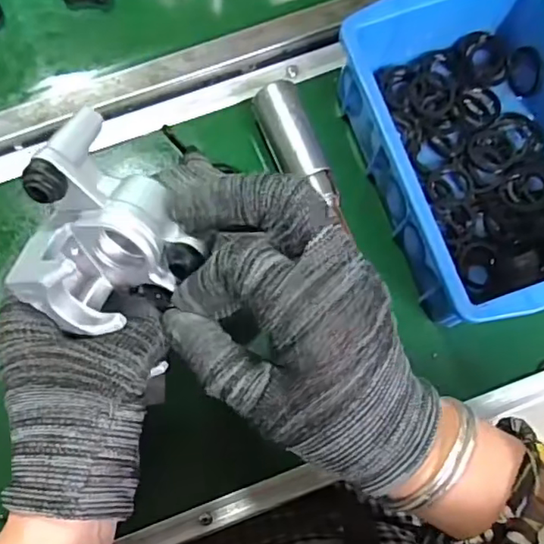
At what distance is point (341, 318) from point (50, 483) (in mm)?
130

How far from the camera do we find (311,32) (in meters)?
0.433

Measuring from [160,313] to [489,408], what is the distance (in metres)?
0.249

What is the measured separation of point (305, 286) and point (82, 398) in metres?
0.100

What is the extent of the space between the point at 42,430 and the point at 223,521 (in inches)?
6.55

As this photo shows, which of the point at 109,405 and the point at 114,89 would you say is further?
the point at 114,89

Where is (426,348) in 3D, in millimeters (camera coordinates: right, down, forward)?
(102, 53, 391)

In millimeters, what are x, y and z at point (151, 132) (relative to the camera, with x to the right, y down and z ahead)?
(-85, -94, 415)

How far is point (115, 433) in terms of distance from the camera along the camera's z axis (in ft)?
0.735

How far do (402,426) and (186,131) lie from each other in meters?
0.269

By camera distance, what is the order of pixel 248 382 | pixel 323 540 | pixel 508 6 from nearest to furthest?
1. pixel 248 382
2. pixel 323 540
3. pixel 508 6

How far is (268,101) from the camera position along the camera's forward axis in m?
0.401

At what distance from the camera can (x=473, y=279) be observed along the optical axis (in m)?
0.397

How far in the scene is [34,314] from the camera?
0.247 m

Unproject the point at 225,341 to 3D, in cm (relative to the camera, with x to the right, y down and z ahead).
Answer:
(-2.0, 3.0, 24.3)

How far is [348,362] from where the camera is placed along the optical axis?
219 millimetres

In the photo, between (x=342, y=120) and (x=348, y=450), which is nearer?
(x=348, y=450)

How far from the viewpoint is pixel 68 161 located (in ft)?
0.781

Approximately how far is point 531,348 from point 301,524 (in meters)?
0.201

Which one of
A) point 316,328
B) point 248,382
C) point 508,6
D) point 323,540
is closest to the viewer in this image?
point 316,328

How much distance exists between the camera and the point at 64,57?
416mm

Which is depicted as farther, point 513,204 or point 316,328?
point 513,204

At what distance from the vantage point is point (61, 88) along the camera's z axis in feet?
1.333
